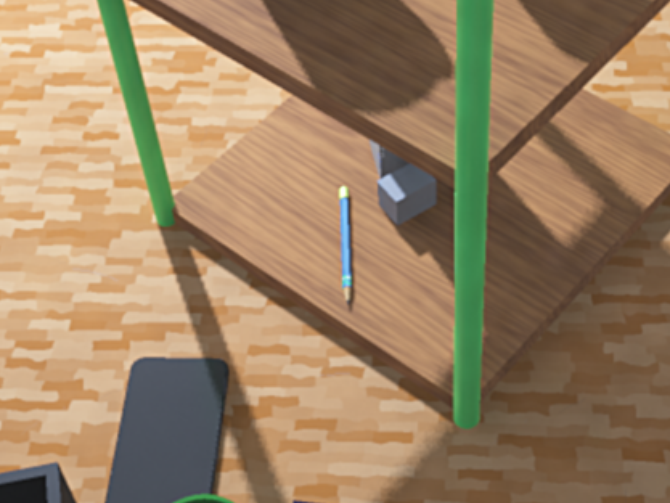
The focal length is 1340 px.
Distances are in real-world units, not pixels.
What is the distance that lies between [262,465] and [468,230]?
268 millimetres

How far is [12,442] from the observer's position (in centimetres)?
97.4

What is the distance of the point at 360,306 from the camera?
1008 millimetres

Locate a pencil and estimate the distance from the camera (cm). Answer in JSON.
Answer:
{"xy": [346, 243], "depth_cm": 103.9}

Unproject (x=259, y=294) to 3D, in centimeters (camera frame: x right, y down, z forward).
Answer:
(-5.9, 3.4, 104.3)

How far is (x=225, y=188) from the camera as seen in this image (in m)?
1.092

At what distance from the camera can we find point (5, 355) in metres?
1.023

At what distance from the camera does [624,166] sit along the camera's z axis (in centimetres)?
107.8

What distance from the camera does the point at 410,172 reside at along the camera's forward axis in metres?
1.050

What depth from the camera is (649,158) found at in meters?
1.082

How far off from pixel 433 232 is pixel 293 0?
25.7 centimetres

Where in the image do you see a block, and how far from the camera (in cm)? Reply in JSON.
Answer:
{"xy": [405, 193], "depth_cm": 103.7}

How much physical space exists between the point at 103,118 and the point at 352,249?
27.9 cm

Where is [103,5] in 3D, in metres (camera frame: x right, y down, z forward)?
(-0.156, -0.166, 0.912)

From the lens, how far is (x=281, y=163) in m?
1.105
